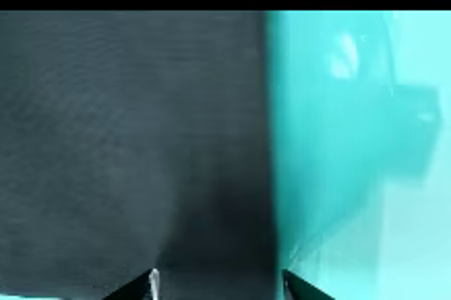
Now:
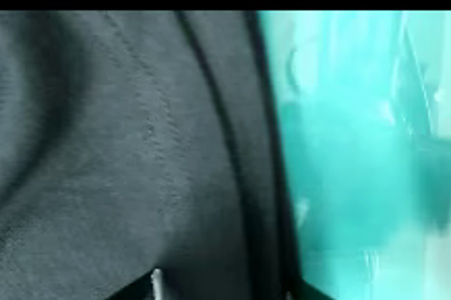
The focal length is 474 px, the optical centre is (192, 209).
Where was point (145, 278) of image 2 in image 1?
on the gripper
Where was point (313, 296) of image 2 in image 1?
on the gripper
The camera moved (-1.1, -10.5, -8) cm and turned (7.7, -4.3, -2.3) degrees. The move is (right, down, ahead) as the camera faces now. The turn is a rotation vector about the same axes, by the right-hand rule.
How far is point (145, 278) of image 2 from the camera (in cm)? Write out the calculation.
Match in image 1: it moves with the camera, so can't triangulate
Estimated depth ≈ 15.7 cm
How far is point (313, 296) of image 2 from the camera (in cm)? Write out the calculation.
Match in image 1: it moves with the camera, so can't triangulate
Estimated depth ≈ 14.1 cm
